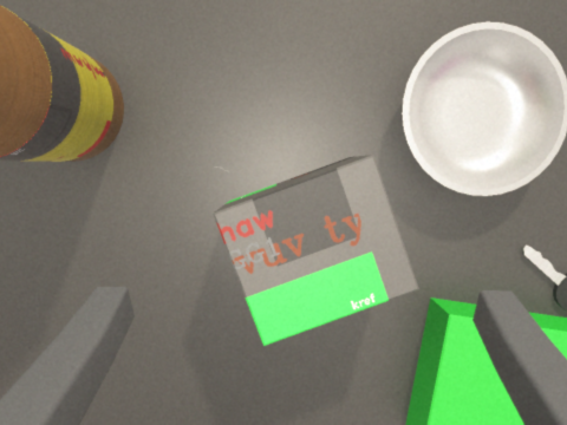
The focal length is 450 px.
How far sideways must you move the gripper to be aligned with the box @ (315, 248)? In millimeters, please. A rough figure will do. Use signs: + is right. 5
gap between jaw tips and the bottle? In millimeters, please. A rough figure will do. 111
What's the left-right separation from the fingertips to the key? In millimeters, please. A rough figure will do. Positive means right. 140
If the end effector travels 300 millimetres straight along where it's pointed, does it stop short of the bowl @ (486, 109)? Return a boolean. false
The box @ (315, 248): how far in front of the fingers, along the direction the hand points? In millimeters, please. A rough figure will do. 63
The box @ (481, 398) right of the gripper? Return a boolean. true
